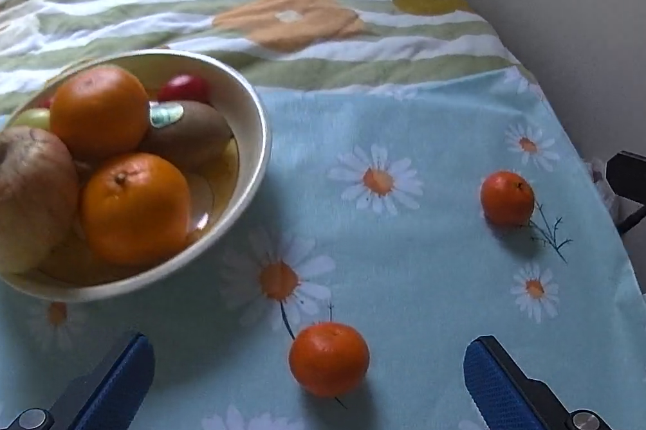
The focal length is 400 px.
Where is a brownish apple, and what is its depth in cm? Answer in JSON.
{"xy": [12, 200], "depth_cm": 13.0}
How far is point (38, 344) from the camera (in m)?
0.173
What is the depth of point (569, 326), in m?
0.209
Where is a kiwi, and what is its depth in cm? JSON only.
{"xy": [188, 135], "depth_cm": 21.2}
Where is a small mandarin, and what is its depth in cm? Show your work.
Position in the image: (329, 359)
Edges: (290, 348), (366, 372)
Size in pixels = sqrt((366 - 290)^2 + (372 - 348)^2) = 80 px
Real size: about 3.5 cm
Distance from the camera = focal length * real size / size in pixels = 400 * 3.5 / 80 = 17.5 cm
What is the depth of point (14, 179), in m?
0.131
